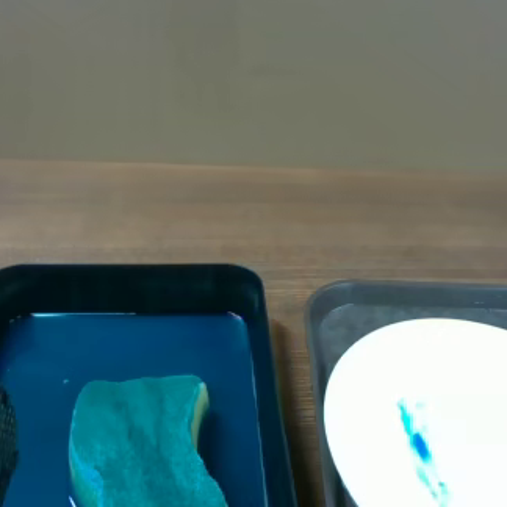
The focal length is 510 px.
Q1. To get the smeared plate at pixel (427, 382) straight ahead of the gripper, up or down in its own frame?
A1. down

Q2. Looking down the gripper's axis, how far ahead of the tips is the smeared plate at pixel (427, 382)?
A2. 17.7 centimetres

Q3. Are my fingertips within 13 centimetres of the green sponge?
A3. no

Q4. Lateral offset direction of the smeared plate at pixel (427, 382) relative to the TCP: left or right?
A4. right

